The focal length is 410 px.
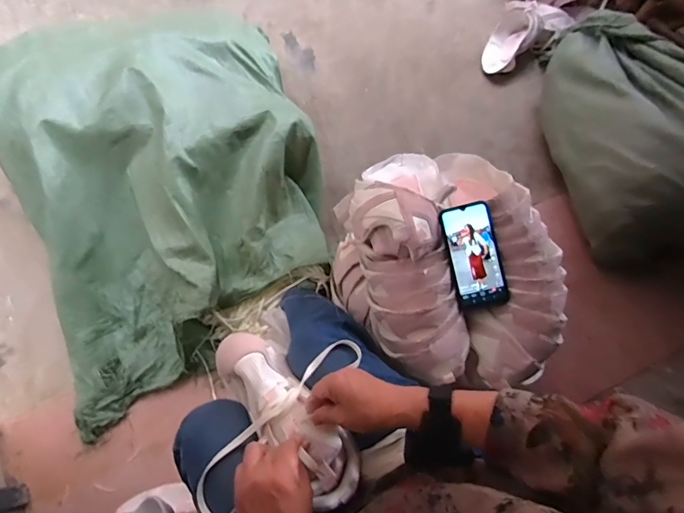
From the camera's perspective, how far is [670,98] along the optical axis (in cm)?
100.5

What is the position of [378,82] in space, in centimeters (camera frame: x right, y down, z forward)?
(12.9, -61.0, 142.8)

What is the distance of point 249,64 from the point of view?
39.53 inches

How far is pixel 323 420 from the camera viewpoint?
465mm

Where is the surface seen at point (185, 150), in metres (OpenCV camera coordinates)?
(-0.338, -0.230, 0.891)

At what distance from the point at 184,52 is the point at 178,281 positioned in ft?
1.76

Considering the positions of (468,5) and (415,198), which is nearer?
(415,198)

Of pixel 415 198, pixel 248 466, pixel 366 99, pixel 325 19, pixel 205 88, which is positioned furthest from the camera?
pixel 325 19

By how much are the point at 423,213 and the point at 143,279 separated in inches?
26.80

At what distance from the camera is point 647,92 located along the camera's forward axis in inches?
41.35

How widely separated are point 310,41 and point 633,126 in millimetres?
1081

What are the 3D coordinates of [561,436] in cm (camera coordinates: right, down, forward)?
(18.8, 15.4, 34.6)

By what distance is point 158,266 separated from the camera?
95.5 cm

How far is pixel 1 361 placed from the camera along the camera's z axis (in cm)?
96.9

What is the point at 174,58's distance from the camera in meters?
0.95

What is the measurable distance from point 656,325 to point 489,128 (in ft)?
2.46

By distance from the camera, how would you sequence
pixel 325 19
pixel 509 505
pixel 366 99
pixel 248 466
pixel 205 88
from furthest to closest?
pixel 325 19, pixel 366 99, pixel 205 88, pixel 248 466, pixel 509 505

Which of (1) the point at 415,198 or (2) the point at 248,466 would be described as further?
(1) the point at 415,198

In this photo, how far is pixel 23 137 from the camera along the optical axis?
87.7 centimetres

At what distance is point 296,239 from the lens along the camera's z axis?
95.8cm

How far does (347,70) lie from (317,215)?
683 mm

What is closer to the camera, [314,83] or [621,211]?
[621,211]

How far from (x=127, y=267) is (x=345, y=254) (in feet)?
1.70
